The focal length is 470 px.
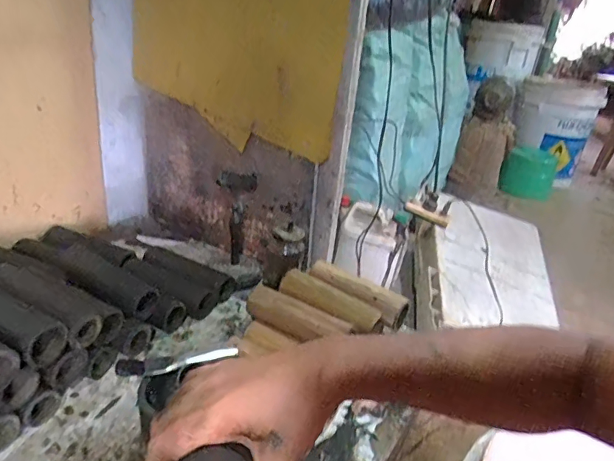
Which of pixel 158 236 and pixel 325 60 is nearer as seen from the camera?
pixel 325 60

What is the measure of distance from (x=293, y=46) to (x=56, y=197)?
533mm

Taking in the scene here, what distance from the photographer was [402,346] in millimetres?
355

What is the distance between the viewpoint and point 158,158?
1.038m

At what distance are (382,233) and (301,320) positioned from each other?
1.749 feet

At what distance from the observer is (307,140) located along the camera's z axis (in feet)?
2.686

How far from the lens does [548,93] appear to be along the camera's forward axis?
2.402 m

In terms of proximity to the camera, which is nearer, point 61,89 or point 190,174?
point 61,89

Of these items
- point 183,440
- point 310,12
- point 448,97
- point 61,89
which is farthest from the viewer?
point 448,97

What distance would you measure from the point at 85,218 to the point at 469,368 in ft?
2.811

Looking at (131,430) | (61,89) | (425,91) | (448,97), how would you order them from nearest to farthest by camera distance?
(131,430), (61,89), (425,91), (448,97)

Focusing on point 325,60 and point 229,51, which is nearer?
point 325,60

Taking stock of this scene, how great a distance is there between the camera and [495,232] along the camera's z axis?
1.298 metres

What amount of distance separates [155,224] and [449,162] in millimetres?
1305

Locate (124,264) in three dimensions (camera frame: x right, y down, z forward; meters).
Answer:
(-0.313, 0.058, 0.810)

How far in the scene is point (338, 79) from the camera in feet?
2.477

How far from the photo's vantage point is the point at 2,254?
81.8 centimetres

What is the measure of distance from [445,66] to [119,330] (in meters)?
1.393

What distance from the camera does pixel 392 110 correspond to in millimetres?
1456

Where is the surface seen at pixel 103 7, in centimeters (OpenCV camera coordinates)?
(-37.7, -41.3, 87.4)

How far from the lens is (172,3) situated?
87.7 centimetres

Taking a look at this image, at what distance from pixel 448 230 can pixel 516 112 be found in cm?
108.2

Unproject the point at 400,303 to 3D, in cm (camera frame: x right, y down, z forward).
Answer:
(14.6, 11.3, 73.2)
